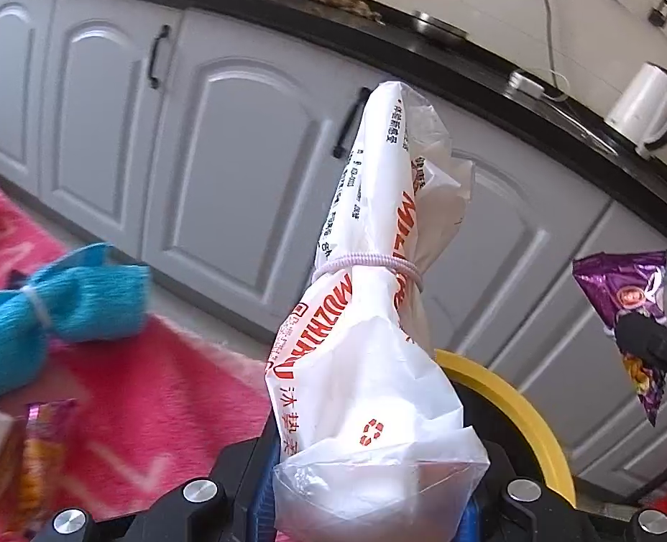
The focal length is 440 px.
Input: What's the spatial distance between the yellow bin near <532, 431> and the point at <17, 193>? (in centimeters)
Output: 139.3 centimeters
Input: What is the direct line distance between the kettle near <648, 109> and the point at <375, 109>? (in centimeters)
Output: 97.4 centimeters
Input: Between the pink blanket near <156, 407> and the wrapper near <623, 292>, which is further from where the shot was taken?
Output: the pink blanket
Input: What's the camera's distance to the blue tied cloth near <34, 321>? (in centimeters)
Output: 21.6 centimeters
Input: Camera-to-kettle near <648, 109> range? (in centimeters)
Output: 77.2 centimeters
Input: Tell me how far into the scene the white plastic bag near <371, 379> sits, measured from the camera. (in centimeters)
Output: 9.2 centimeters
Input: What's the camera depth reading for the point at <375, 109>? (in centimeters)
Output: 16.6 centimeters
